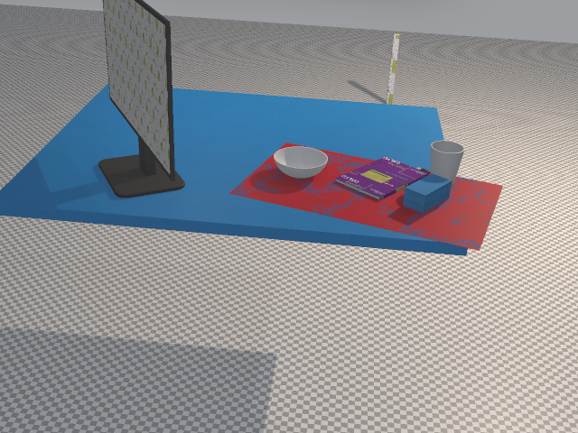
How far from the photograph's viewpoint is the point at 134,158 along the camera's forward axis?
1921mm

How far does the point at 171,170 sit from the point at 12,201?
0.410m

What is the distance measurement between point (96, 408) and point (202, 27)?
4.313 m

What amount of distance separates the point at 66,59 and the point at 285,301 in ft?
10.264

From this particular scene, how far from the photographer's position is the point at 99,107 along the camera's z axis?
7.420 ft

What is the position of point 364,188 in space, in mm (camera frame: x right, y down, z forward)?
(185, -70, 1826)

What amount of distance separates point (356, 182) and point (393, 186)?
9.2 centimetres

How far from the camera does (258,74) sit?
4898mm

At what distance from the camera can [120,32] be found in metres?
1.775

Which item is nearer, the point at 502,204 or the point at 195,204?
the point at 195,204

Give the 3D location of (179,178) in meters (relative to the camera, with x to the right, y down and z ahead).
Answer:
(-0.269, -0.094, 1.829)

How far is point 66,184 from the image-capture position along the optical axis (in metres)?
1.793

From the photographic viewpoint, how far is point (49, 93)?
4398 millimetres

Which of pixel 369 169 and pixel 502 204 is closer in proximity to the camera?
pixel 369 169

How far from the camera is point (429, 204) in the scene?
5.740ft

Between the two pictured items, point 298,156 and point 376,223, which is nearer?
point 376,223

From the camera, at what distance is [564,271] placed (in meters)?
2.873
